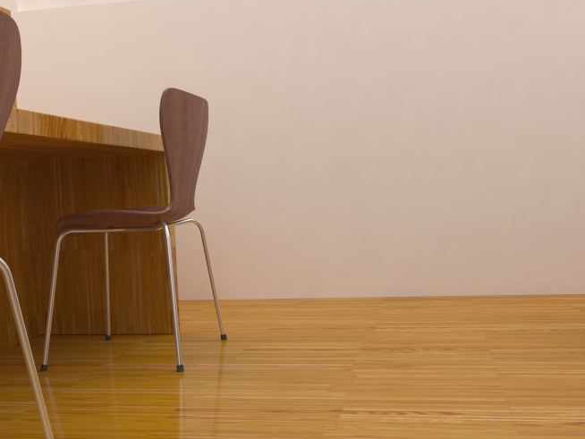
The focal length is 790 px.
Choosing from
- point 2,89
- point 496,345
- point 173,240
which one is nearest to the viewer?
point 2,89

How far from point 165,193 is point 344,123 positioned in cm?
93

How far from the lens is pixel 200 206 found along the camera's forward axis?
3.17m

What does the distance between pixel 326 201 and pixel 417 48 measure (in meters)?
0.66

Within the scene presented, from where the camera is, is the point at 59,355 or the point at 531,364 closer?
the point at 531,364

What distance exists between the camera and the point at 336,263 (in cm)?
309

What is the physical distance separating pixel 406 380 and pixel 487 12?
1714mm

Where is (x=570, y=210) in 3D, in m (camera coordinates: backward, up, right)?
(-2.93, 0.03, 1.01)

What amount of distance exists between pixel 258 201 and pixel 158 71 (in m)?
0.66

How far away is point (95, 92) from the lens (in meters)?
3.23

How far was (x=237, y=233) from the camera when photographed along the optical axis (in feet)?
10.3

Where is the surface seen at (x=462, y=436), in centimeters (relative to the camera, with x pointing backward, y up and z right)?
(-133, -36, 28)

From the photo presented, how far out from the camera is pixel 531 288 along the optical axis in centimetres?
296

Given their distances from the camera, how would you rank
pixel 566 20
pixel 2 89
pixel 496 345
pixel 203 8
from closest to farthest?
1. pixel 2 89
2. pixel 496 345
3. pixel 566 20
4. pixel 203 8

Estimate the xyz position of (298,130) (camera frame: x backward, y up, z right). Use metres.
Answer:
(-3.09, 0.35, 0.02)

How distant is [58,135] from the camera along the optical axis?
1.70m

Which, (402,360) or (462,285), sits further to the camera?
(462,285)

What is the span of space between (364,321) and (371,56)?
107cm

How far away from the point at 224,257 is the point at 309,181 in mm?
460

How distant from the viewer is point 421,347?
2.08 m

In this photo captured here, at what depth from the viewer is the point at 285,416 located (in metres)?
1.49

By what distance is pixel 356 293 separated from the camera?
10.1 feet

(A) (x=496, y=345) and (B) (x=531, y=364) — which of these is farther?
(A) (x=496, y=345)
